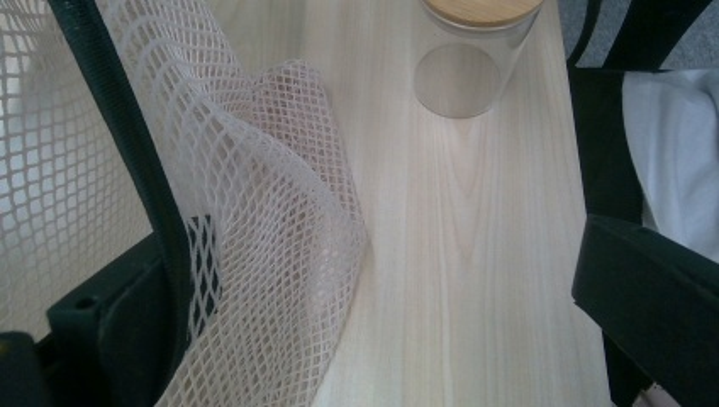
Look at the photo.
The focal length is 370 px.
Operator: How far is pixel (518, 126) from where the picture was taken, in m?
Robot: 0.245 meters
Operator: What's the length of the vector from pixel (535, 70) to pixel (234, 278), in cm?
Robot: 24.6 centimeters
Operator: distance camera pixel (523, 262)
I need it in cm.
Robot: 21.7 centimeters
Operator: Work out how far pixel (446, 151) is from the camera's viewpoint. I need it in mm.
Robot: 245 millimeters
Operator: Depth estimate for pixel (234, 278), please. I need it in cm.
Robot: 22.4 centimeters
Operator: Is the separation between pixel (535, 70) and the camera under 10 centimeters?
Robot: No
